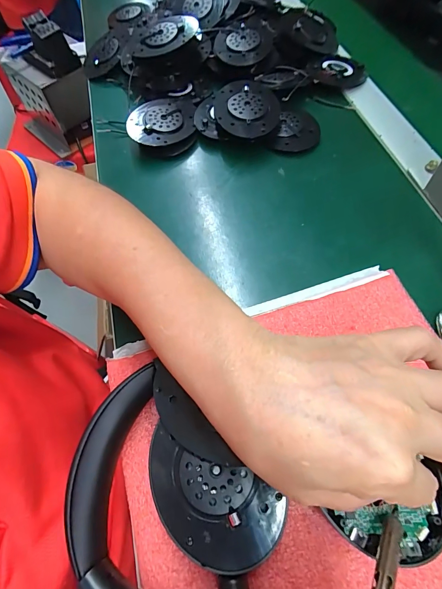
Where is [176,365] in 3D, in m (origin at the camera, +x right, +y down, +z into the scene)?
(-0.021, 0.034, 0.156)

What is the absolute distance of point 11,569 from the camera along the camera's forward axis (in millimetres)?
173

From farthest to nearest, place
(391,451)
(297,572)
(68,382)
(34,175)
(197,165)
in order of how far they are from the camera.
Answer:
(197,165)
(68,382)
(34,175)
(297,572)
(391,451)

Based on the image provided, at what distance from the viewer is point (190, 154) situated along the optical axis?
0.36 meters

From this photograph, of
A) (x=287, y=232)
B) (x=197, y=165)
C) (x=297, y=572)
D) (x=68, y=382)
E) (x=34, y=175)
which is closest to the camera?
(x=297, y=572)

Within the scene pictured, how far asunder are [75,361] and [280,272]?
0.665 feet

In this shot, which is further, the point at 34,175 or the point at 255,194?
the point at 255,194

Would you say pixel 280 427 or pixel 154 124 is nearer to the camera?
pixel 280 427

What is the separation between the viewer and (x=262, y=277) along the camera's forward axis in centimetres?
28.0

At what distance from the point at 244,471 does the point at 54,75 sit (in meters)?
0.81

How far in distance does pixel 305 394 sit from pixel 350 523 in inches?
3.67

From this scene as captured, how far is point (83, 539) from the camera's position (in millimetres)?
170

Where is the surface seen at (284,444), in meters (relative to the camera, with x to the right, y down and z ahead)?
(0.026, 0.061, 0.132)

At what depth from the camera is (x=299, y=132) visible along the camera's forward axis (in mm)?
354

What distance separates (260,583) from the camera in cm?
17.7

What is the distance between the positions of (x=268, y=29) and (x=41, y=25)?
0.46 metres

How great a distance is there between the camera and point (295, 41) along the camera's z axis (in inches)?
16.39

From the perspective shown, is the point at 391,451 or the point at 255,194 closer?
the point at 391,451

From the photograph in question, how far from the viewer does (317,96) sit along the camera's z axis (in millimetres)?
392

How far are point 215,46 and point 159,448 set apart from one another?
0.45 meters

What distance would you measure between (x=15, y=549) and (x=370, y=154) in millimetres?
427

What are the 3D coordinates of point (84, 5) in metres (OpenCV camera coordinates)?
(-0.266, -0.563, 0.644)

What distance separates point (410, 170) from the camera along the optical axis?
32.5 cm
